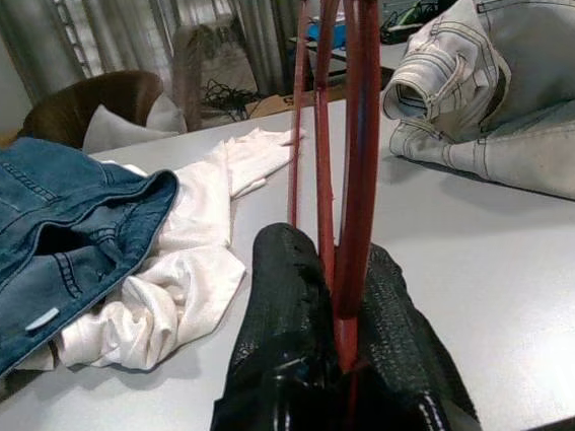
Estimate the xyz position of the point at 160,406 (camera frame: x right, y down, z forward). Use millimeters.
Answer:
(-75, 112, 240)

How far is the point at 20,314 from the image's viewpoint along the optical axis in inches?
10.87

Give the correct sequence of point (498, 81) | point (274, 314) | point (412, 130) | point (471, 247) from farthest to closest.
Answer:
point (412, 130) > point (498, 81) > point (471, 247) > point (274, 314)

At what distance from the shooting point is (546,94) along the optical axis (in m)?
0.418

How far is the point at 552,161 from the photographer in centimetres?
37.3

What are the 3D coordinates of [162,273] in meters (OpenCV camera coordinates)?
(-0.095, 0.044, 0.311)

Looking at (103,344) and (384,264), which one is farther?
(103,344)

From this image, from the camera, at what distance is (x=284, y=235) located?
3.23 inches

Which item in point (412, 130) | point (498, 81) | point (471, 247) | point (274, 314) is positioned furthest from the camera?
point (412, 130)

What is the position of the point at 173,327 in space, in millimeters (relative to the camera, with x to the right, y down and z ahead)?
(-75, 73, 268)

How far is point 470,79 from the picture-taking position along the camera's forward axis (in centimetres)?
37.2

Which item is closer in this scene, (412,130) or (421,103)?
(421,103)

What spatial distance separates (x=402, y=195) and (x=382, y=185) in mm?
35

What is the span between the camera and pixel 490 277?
0.965 ft

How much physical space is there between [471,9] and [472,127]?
139mm

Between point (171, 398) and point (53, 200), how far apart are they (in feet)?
0.737

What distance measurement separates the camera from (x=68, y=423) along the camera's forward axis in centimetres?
23.9

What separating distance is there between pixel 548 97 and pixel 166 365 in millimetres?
441

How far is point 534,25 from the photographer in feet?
1.190

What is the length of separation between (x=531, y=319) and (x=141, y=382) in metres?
0.249

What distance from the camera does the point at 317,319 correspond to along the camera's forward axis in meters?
0.061

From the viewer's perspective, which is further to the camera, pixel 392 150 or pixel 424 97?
pixel 392 150

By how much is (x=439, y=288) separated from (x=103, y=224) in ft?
0.914
